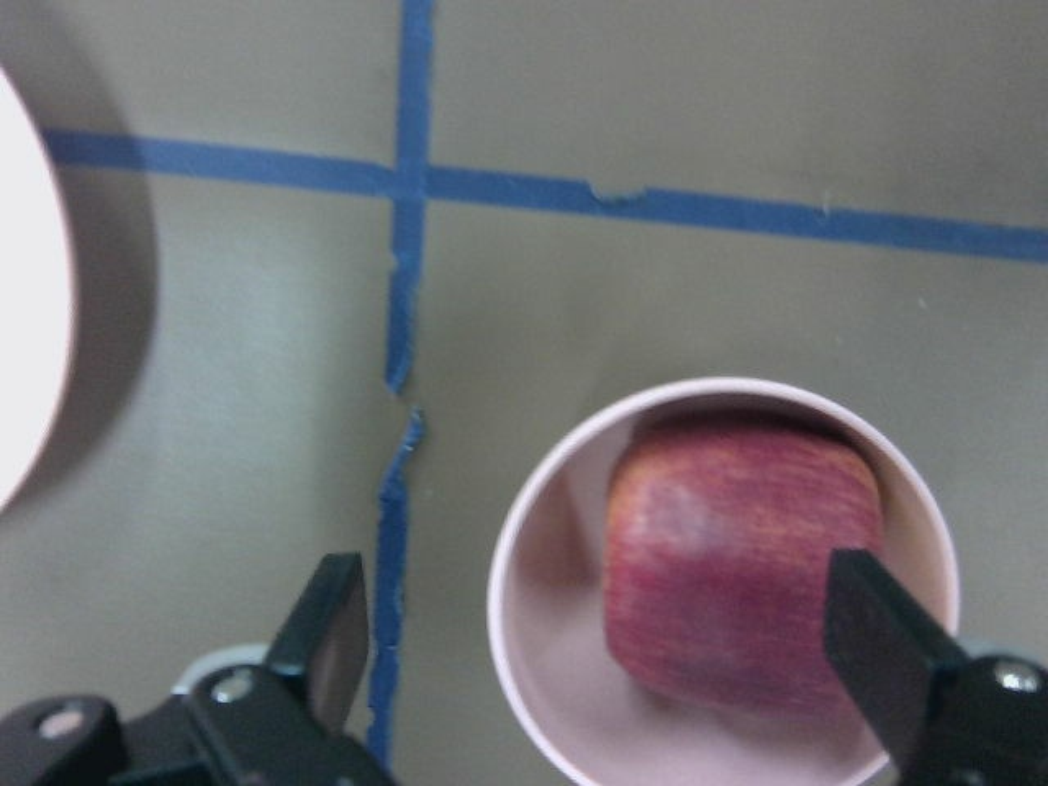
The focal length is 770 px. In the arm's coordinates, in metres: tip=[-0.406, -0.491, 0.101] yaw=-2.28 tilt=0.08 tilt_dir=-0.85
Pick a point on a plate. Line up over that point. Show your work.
Plate: at (38, 282)
Where the gripper would land: (578, 491)
Offset right in the picture ≈ -0.150 m
Offset up in the picture ≈ 0.064 m
Picture right, in the arm's axes = (cos(yaw), sin(yaw)) = (cos(-2.28), sin(-2.28)) = (-0.651, -0.759)
Picture up, in the arm's axes = (-sin(yaw), cos(yaw)) = (0.759, -0.651)
Move = offset right * picture right + offset up * picture up = -0.150 * (-0.651, -0.759) + 0.064 * (0.759, -0.651) = (0.146, 0.072) m
Goal = tip + move = (-0.406, -0.491) + (0.146, 0.072) = (-0.260, -0.419) m
Length of the move = sqrt(0.146^2 + 0.072^2) = 0.163 m
Lined up before the move (within 0.02 m)? 0.163 >= 0.02, so no
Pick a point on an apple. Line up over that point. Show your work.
Apple: at (729, 506)
Where the gripper would land: (578, 491)
Offset right in the picture ≈ 0.033 m
Offset up in the picture ≈ 0.010 m
Picture right, in the arm's axes = (cos(yaw), sin(yaw)) = (cos(-2.28), sin(-2.28)) = (-0.651, -0.759)
Picture up, in the arm's axes = (-sin(yaw), cos(yaw)) = (0.759, -0.651)
Move = offset right * picture right + offset up * picture up = 0.033 * (-0.651, -0.759) + 0.010 * (0.759, -0.651) = (-0.014, -0.032) m
Goal = tip + move = (-0.406, -0.491) + (-0.014, -0.032) = (-0.420, -0.523) m
Length of the move = sqrt((-0.014)^2 + (-0.032)^2) = 0.035 m
Lined up before the move (within 0.02 m)? 0.035 >= 0.02, so no
